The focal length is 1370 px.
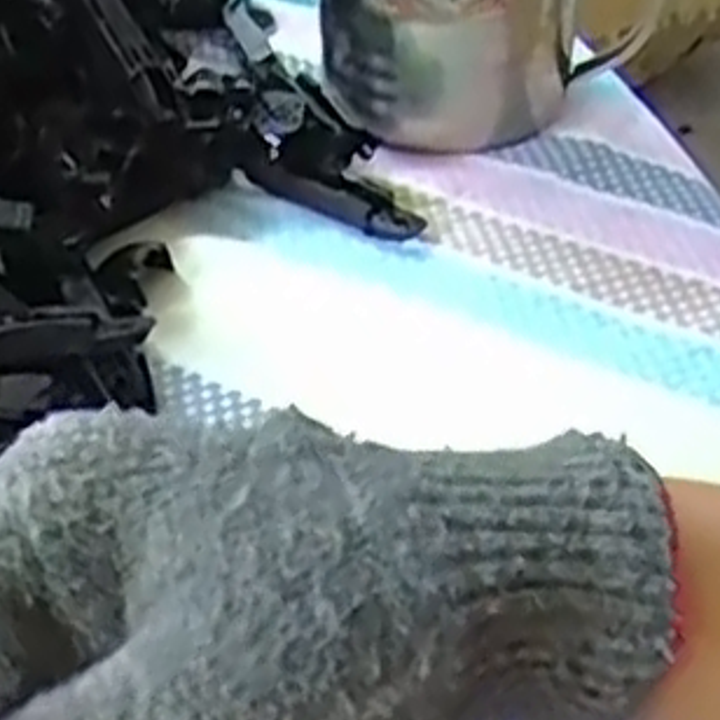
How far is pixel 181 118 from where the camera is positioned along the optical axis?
0.45m

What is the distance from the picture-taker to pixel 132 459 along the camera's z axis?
8.17 inches

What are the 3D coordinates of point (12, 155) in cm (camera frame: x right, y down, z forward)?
(-10.3, -6.1, 41.0)

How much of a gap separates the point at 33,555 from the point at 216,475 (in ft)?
0.10

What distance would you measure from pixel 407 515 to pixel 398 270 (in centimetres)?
22.3

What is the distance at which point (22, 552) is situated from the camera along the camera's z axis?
200mm

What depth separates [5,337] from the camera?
366mm

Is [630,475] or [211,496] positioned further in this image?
[630,475]

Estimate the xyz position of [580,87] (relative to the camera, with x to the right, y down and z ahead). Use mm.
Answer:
(80, -98, 501)

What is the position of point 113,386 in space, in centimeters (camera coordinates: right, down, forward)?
(-6.9, 0.8, 38.1)

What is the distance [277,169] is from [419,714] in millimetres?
272

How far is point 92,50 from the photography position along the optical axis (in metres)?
0.47

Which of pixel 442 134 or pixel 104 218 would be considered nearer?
pixel 104 218

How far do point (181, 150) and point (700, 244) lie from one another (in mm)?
168

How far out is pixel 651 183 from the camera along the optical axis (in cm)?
46.0

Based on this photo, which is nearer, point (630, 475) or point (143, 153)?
point (630, 475)

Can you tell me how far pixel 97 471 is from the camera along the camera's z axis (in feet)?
0.68

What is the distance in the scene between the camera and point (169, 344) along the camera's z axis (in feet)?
1.34

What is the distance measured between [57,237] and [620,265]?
171mm

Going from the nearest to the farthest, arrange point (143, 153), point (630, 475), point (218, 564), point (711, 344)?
point (218, 564) < point (630, 475) < point (711, 344) < point (143, 153)

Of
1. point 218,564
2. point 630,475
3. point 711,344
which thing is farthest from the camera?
point 711,344

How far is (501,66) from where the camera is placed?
465 mm
